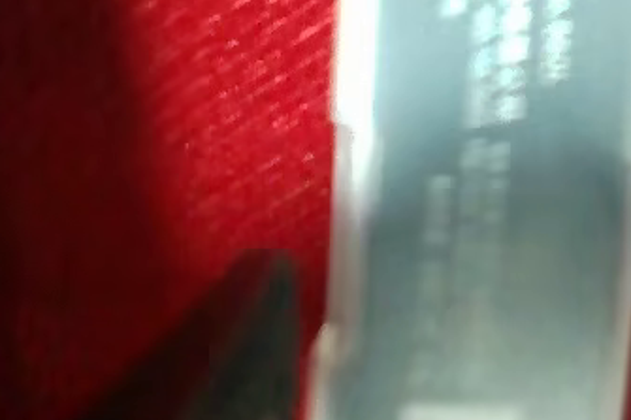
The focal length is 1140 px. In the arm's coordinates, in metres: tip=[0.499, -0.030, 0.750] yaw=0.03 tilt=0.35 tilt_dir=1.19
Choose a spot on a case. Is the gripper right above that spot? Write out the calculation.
Case: pixel (507, 57)
Going straight down, the gripper lands at: (491, 318)
Error right in the picture ≈ 0.002 m
Error up in the picture ≈ 0.028 m
Picture right, in the arm's axes = (cos(yaw), sin(yaw)) = (cos(0.03), sin(0.03)) = (1.000, 0.030)
Picture up, in the arm's axes = (-sin(yaw), cos(yaw)) = (-0.030, 1.000)
Move = error right × picture right + error up × picture up = 0.002 × (1.000, 0.030) + 0.028 × (-0.030, 1.000) = (0.001, 0.028) m
Goal = tip + move = (0.499, -0.030) + (0.001, 0.028) = (0.500, -0.002) m
Length of the move = √(0.001² + 0.028²) = 0.028 m
Lined up (within 0.02 m)? 0.028 ≥ 0.02, so no
